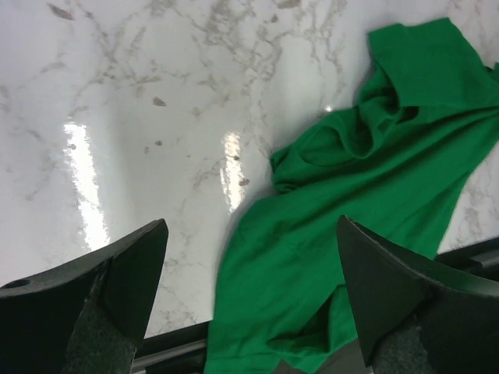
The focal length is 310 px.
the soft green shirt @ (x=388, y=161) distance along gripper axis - 14.4cm
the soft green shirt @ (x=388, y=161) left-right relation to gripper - right
